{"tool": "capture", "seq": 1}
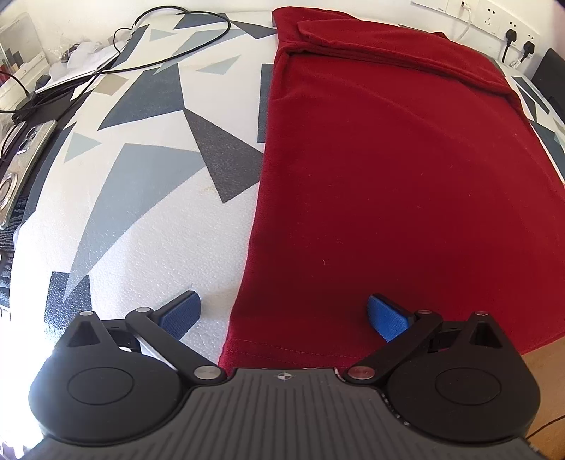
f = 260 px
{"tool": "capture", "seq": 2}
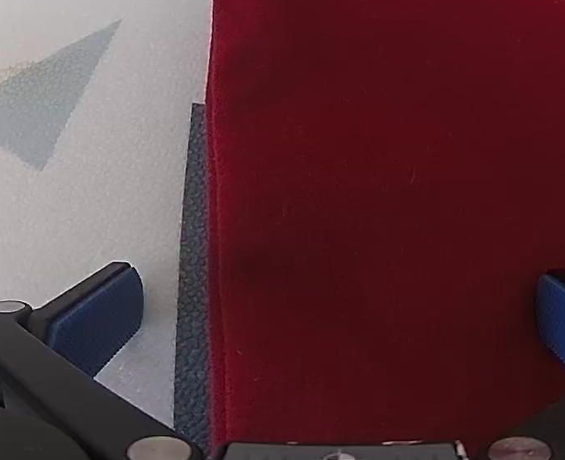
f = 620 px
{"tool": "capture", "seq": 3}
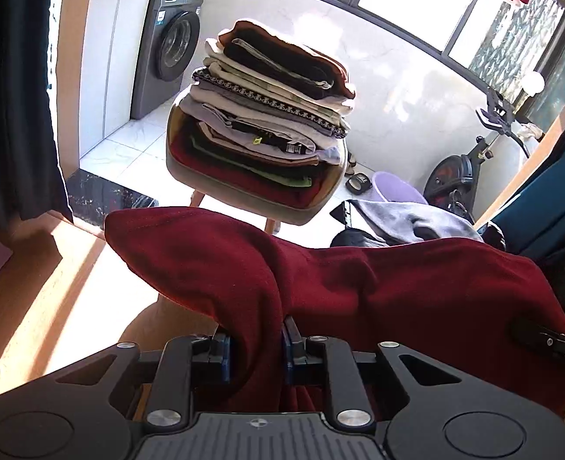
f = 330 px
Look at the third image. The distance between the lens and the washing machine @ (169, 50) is one thousand six hundred five millimetres.
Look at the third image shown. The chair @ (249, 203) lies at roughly eight hundred sixty-one millimetres from the camera.
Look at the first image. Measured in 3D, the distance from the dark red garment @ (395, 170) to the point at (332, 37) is two hundred twenty-three millimetres.
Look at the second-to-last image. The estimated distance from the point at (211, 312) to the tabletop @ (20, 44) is one hundred thirteen millimetres.
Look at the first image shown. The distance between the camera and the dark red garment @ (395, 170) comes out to one hundred eighty-nine millimetres.
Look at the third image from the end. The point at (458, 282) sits one hundred fifty-two millimetres from the camera.
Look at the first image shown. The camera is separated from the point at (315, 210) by one hundred seventy-two millimetres.
